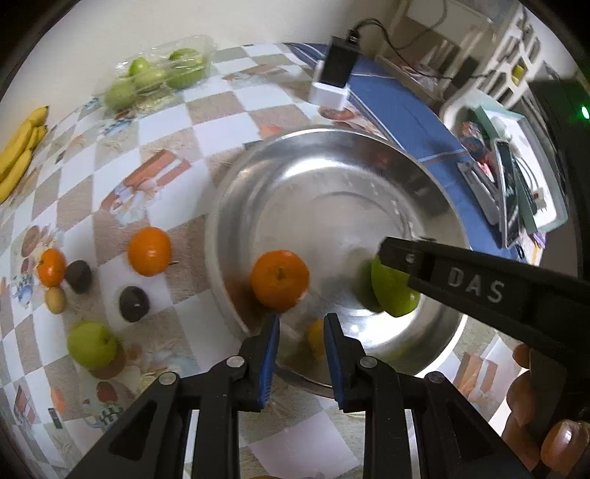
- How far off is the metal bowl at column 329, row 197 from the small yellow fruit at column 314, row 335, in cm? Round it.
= 12
